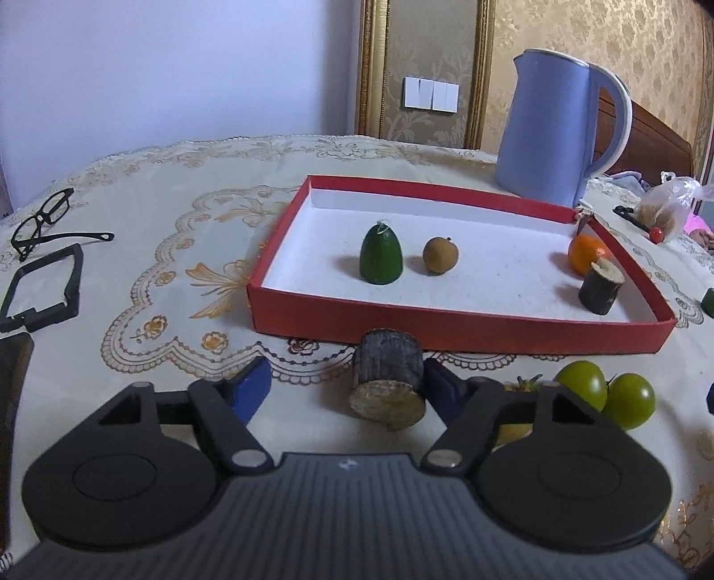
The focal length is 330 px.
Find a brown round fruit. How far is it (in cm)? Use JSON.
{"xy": [441, 254], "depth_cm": 23.2}
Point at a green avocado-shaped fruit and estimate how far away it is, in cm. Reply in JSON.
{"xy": [382, 255], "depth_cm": 22.0}
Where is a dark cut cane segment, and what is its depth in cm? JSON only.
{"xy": [387, 385], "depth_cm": 12.9}
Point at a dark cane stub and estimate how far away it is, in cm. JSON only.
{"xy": [601, 289], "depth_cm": 20.5}
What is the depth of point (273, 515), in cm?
4.6
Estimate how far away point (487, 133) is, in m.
0.943
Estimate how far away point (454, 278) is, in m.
0.241
